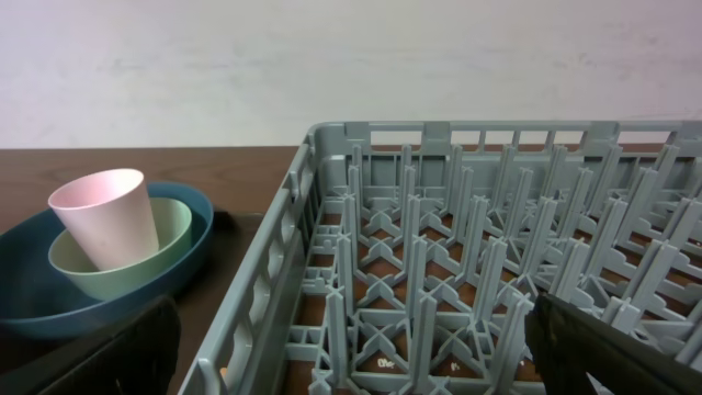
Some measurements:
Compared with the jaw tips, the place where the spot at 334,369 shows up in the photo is lower.
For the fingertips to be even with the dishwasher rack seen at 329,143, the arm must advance 0.35m.
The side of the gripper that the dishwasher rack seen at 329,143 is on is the left.
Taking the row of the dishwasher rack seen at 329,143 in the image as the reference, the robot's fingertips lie below it.
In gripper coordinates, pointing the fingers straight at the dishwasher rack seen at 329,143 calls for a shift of 0.02m left and 0.05m down.
